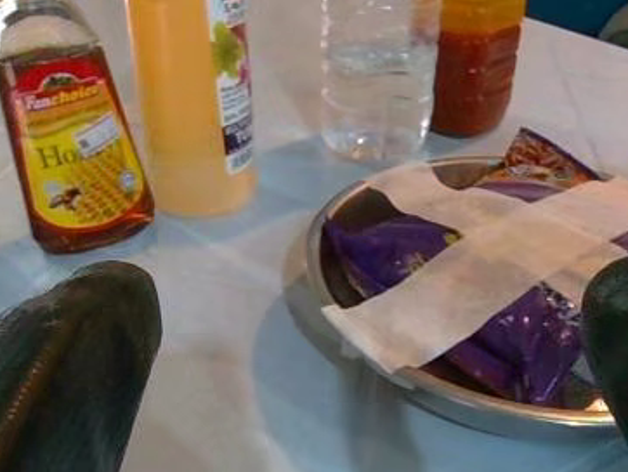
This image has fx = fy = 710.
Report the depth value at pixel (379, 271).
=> roughly 250 mm
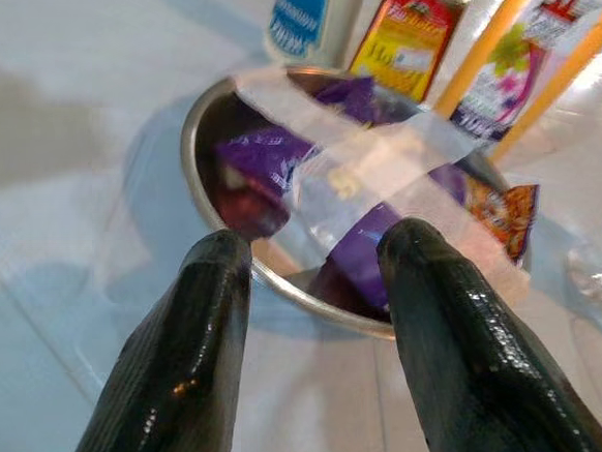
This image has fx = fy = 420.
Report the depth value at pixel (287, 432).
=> roughly 138 mm
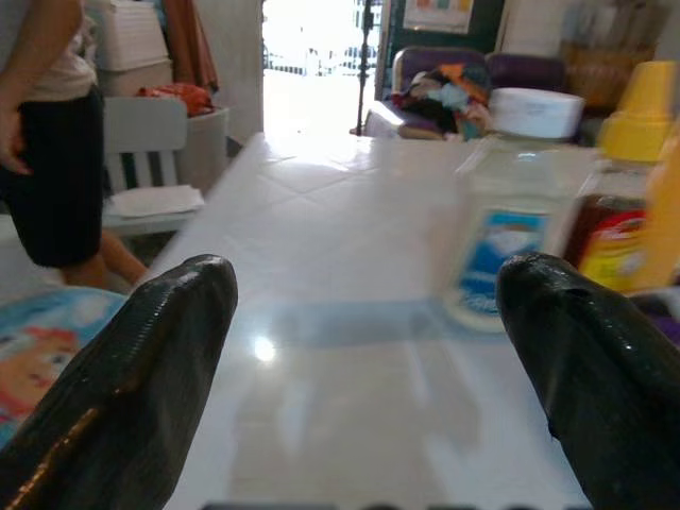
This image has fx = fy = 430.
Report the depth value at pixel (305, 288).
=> roughly 328 mm
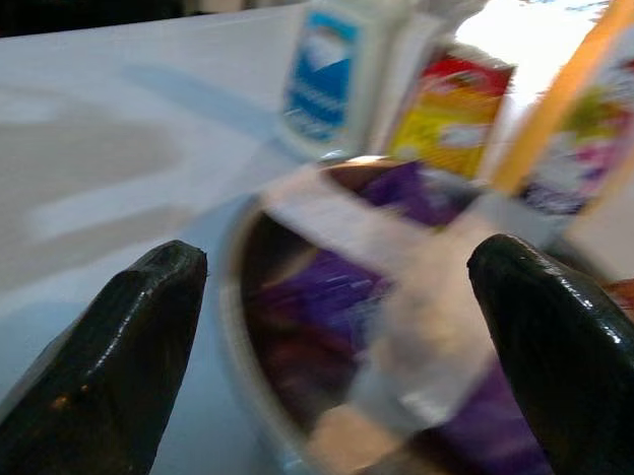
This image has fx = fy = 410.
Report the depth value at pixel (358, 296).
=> roughly 135 mm
